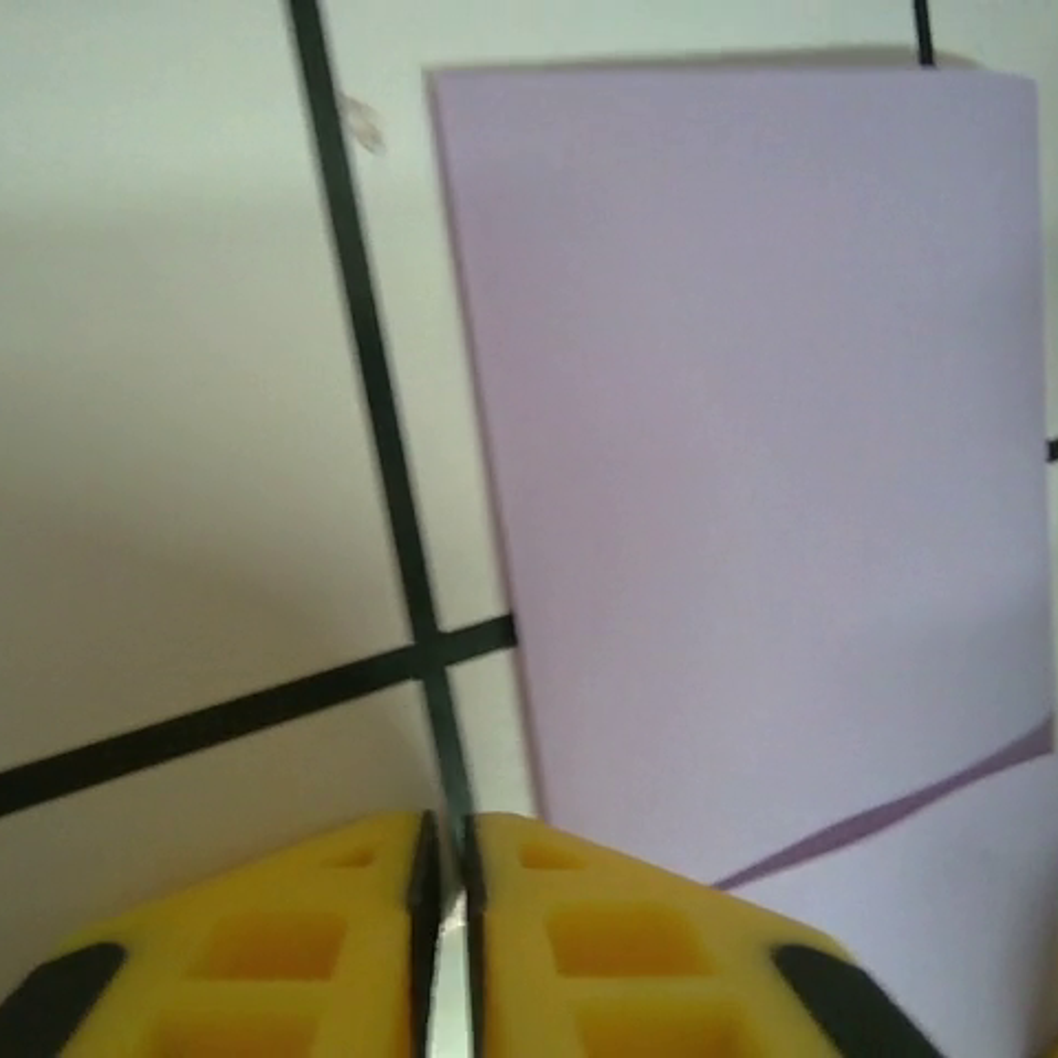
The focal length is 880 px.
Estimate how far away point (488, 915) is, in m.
0.068
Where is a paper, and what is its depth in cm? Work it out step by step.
Location: (750, 285)
Edge pixels: (732, 71), (765, 858)
Span in pixels = √((765 − 732)² + (858 − 71)²) = 788 px
Real span ≈ 10.5 cm
Depth = focal length × real span ÷ span in pixels = 880 × 10.5 ÷ 788 = 11.7 cm
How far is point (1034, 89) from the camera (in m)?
0.143
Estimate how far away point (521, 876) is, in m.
0.074
